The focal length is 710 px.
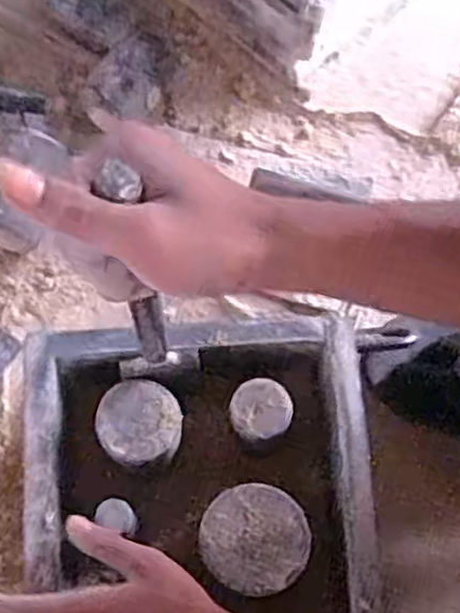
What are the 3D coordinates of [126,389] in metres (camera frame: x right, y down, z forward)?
(-0.073, 0.059, 0.488)

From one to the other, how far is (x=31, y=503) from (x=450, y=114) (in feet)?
1.775

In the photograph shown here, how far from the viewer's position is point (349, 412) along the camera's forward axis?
50.3 cm

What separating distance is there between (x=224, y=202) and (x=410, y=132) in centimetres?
47.2

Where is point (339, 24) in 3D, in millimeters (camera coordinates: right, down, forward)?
(104, -269, 753)

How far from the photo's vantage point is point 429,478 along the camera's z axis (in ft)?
1.993

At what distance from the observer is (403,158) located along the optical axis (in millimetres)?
725

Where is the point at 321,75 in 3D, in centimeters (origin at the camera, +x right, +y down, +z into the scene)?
(8.5, -21.8, 73.6)

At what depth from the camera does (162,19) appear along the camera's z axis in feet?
2.529

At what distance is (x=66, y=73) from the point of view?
0.709m

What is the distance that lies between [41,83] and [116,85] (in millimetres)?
114

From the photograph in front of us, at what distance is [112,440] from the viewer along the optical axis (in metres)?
0.471

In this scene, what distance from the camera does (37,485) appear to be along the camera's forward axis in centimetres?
47.4

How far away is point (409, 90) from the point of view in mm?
759

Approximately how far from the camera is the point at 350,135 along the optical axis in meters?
0.728
